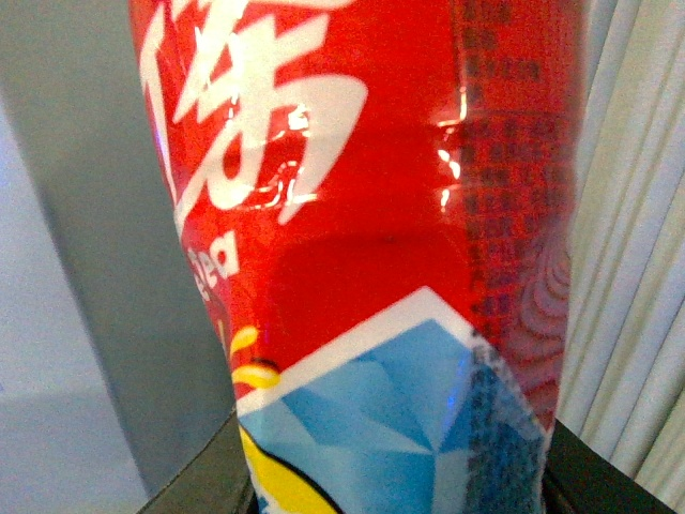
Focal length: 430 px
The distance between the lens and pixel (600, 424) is 502 millimetres.
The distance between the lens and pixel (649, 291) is 421 millimetres.
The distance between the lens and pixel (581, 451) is 69 millimetres.
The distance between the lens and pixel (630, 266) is 437 millimetres.
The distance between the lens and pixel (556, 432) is 73 millimetres.
